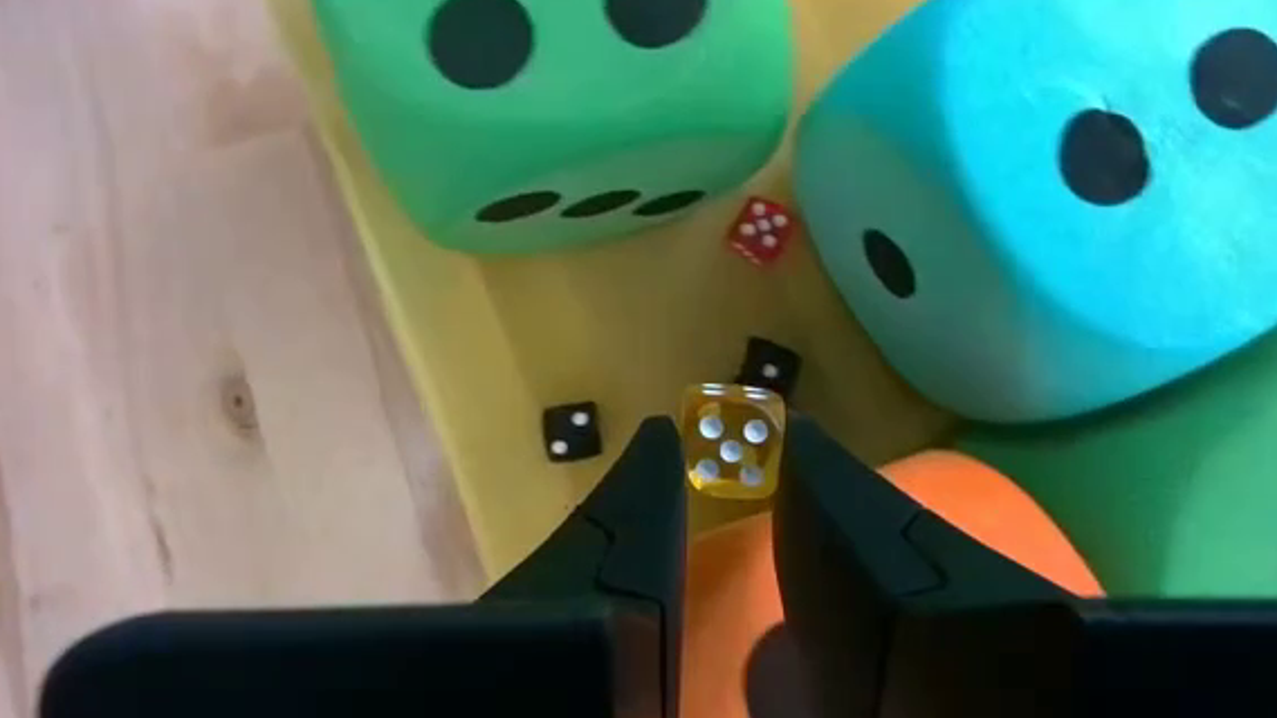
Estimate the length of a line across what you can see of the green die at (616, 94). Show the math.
Physical span ≈ 7.6 cm
Edges: (342, 94), (791, 94)
Span in the image = 791 - 342 = 449 px
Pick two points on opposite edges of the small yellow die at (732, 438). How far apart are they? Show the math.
Physical span ≈ 1.7 cm
Edges: (732, 384), (732, 499)
Span in the image = 499 - 384 = 115 px
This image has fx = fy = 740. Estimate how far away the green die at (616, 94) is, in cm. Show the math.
Depth = focal length * physical span / span in the image = 740 * 7.6 / 449 = 12.5 cm
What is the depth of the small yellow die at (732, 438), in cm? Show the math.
Depth = focal length * physical span / span in the image = 740 * 1.7 / 115 = 10.9 cm
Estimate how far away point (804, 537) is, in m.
0.083
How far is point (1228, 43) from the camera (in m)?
0.122
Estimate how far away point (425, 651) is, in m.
0.036
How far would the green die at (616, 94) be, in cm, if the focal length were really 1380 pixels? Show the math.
Depth = focal length * physical span / span in the image = 1380 * 7.6 / 449 = 23.4 cm
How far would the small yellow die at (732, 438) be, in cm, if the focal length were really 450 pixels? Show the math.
Depth = focal length * physical span / span in the image = 450 * 1.7 / 115 = 6.7 cm
